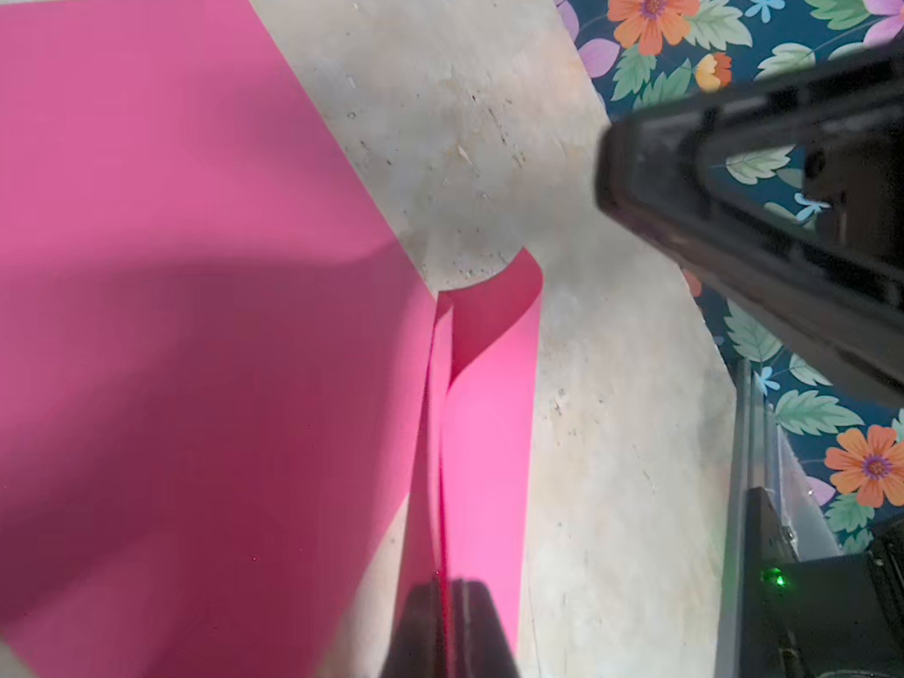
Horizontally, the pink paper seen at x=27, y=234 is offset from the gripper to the left.
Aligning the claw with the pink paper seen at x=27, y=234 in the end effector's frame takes 8 centimetres to the left and 4 centimetres up.
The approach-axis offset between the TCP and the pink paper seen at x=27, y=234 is 4 centimetres.
